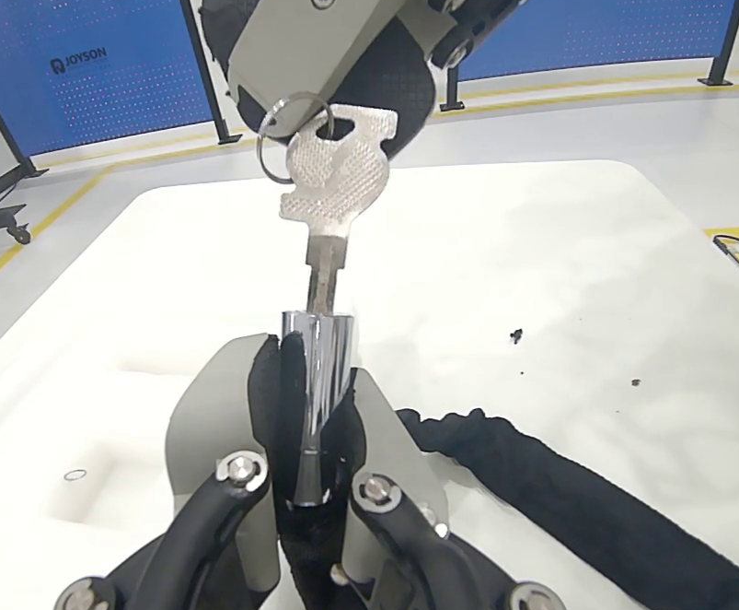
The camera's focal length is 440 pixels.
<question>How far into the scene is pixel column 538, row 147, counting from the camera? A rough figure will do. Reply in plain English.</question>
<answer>2.3 m or so.</answer>
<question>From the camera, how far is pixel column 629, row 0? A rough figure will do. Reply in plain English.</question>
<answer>Somewhere near 2.7 m.</answer>
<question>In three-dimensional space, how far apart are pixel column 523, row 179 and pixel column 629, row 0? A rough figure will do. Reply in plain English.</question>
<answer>Just about 2.9 m.</answer>
